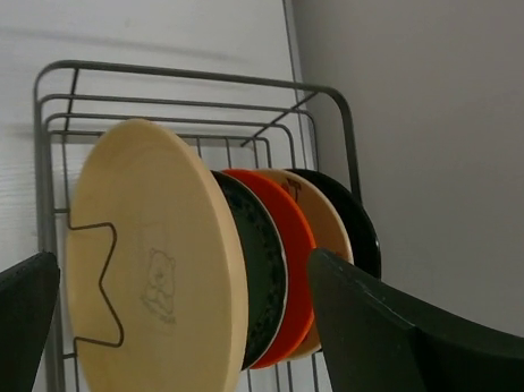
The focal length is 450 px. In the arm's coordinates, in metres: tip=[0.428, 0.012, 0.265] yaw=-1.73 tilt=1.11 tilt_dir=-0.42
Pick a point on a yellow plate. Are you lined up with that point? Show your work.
Yellow plate: at (176, 288)
Where the gripper would land, going straight down: (56, 271)
Gap right in the image ≈ 0.038 m
Gap up in the image ≈ -0.011 m
Image right, in the arm's axes = (cos(yaw), sin(yaw)) = (cos(-1.73), sin(-1.73)) = (-0.159, -0.987)
Image up, in the arm's axes = (-sin(yaw), cos(yaw)) = (0.987, -0.159)
Move = gap right × image right + gap up × image up = 0.038 × (-0.159, -0.987) + (-0.011) × (0.987, -0.159) = (-0.017, -0.036) m
New position = tip + move = (0.428, 0.012) + (-0.017, -0.036) = (0.411, -0.024) m
Length of the move = √((-0.017)² + (-0.036)²) = 0.040 m
Lined up (within 0.02 m)? 0.040 ≥ 0.02, so no
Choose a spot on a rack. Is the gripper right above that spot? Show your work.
Rack: at (242, 137)
Where the gripper would land, going straight down: (56, 271)
Gap right in the image ≈ 0.170 m
Gap up in the image ≈ 0.130 m
Image right, in the arm's axes = (cos(yaw), sin(yaw)) = (cos(-1.73), sin(-1.73)) = (-0.159, -0.987)
Image up, in the arm's axes = (-sin(yaw), cos(yaw)) = (0.987, -0.159)
Move = gap right × image right + gap up × image up = 0.170 × (-0.159, -0.987) + 0.130 × (0.987, -0.159) = (0.101, -0.188) m
New position = tip + move = (0.428, 0.012) + (0.101, -0.188) = (0.529, -0.176) m
Length of the move = √(0.101² + (-0.188)²) = 0.213 m
Lined up (within 0.02 m)? 0.213 ≥ 0.02, so no
